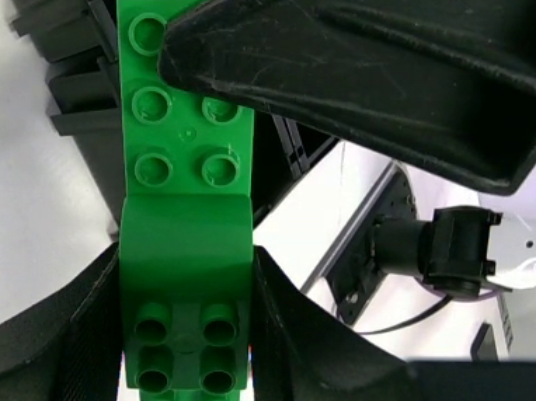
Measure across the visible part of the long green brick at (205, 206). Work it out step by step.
Actual size: about 3.0 cm
Edges: (124, 208), (251, 206)
Size in pixels = sqrt((251 - 124)^2 + (208 - 206)^2) = 127 px
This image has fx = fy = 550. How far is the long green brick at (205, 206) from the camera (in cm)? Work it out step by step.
Depth = focal length * actual size / size in pixels = 550 * 3.0 / 127 = 13.0 cm
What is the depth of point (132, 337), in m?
0.132
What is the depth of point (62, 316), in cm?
9.7
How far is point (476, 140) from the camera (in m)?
0.114
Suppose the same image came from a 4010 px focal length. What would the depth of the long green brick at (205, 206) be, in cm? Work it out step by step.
Depth = focal length * actual size / size in pixels = 4010 * 3.0 / 127 = 94.7 cm
